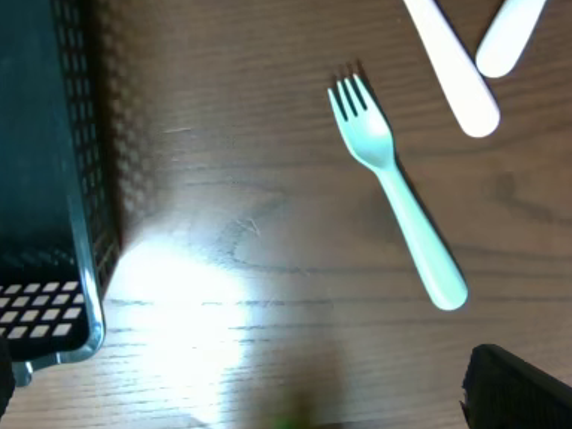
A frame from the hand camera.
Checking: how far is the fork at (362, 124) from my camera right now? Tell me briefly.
I'd estimate 0.276 metres.
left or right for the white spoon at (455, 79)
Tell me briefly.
Right, no doubt.
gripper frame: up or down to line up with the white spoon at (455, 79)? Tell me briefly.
Shift up.
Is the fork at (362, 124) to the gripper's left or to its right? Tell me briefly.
It's right for the fork at (362, 124).
